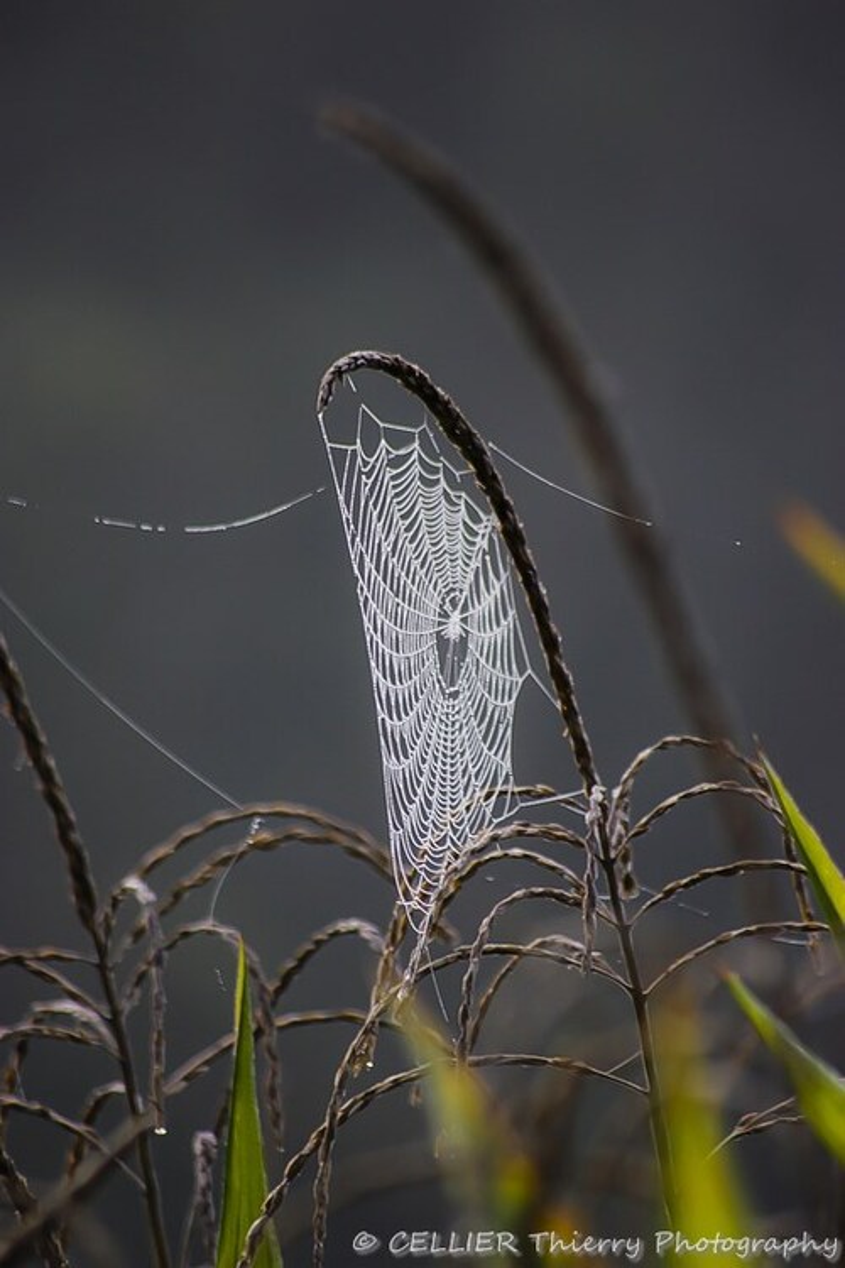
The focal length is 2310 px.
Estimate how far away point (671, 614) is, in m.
0.997
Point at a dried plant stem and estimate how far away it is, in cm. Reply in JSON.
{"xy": [580, 413], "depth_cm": 102.9}
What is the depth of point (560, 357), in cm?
103.5
